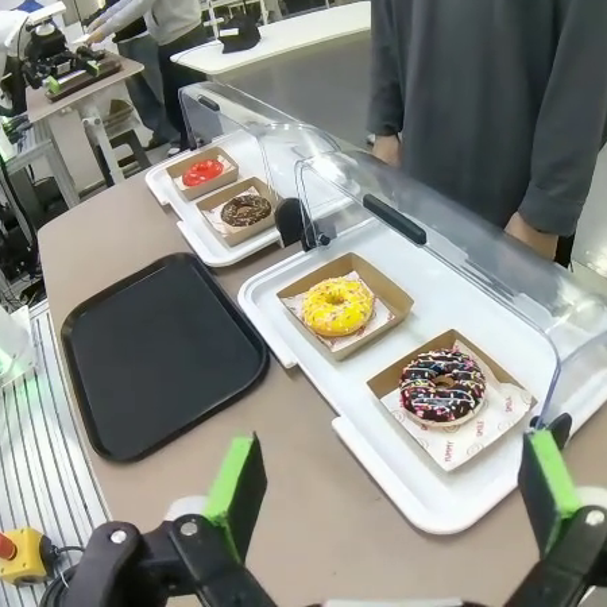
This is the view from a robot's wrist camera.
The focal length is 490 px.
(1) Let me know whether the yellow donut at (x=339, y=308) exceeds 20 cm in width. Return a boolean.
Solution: False
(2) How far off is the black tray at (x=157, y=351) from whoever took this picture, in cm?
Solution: Somewhere near 63.8 cm.
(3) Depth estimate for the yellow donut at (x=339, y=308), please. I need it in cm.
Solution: Close to 60.9 cm.
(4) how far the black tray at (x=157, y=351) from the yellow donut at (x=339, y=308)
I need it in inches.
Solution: Around 10.7 in, point to point.
